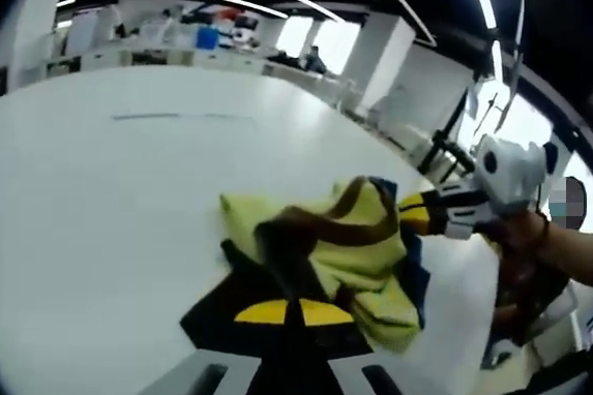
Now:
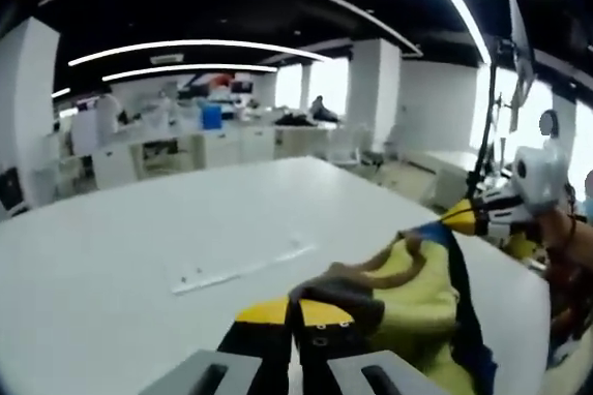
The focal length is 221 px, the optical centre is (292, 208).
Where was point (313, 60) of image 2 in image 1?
[326, 17]
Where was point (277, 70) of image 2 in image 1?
[287, 18]
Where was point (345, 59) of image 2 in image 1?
[357, 25]
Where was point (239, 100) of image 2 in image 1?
[240, 34]
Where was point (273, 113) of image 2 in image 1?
[269, 51]
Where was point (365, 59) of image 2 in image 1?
[377, 31]
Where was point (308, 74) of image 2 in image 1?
[317, 30]
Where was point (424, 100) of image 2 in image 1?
[423, 86]
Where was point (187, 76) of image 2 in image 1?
[196, 3]
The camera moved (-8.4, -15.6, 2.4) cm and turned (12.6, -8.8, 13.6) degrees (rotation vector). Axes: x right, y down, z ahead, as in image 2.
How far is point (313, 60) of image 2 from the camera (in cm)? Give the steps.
Match in image 1: (326, 17)
Lens distortion: too large to triangulate
Depth by eye ≈ 498.8 cm
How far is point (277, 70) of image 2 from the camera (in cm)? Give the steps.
Match in image 1: (287, 18)
Lens distortion: too large to triangulate
Depth by eye ≈ 573.1 cm
